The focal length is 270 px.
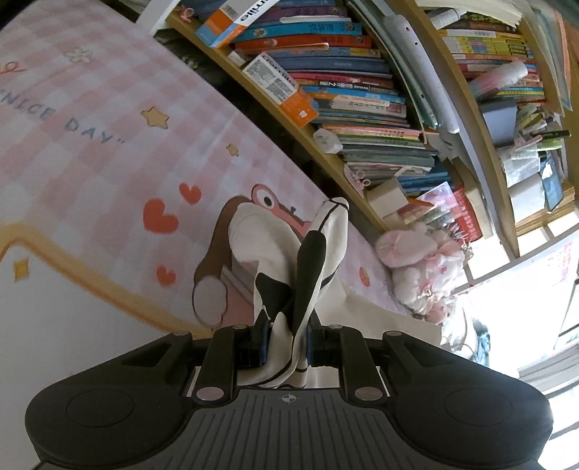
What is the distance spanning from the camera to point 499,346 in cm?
136.6

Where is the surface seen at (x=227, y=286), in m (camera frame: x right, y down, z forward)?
(-0.055, 0.033, 0.232)

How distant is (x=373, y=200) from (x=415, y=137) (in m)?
0.159

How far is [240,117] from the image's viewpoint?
37.3 centimetres

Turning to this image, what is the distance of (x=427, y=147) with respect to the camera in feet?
1.607

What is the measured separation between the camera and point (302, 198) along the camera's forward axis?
40.7cm

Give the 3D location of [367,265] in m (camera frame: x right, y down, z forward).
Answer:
(0.144, 0.031, 0.496)

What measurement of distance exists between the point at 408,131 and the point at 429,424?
0.536 metres

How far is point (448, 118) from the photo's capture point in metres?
0.340

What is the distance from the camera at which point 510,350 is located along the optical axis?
1.327 meters

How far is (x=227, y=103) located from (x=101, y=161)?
0.803 ft

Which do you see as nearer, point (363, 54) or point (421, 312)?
point (363, 54)

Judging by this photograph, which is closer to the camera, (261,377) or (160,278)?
(261,377)

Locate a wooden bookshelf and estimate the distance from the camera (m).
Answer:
(345, 186), 0.491 m

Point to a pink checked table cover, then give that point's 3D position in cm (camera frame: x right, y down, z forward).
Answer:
(90, 152), at (-16.5, -8.0, 16.8)

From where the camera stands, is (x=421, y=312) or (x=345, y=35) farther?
(x=421, y=312)

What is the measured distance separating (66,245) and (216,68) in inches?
17.63

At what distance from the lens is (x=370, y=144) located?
48.7 cm

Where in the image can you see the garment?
(318, 253)

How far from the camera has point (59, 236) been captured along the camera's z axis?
13.1cm
